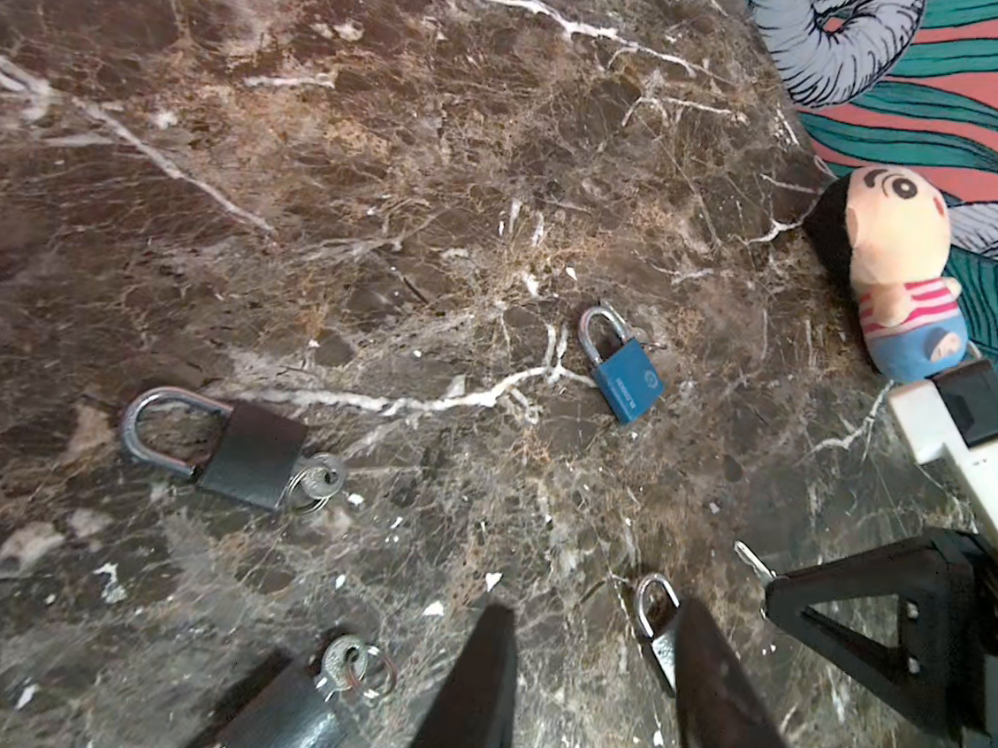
From the camera's view, does the gripper sit left or right of the small blue lock? Left
In camera-relative terms, what left/right, up/down and forward/back movement carries the grey padlock @ (x=654, y=577) to the position of the small blue lock @ (x=625, y=374)? 14 millimetres left / 98 millimetres up / 21 millimetres forward
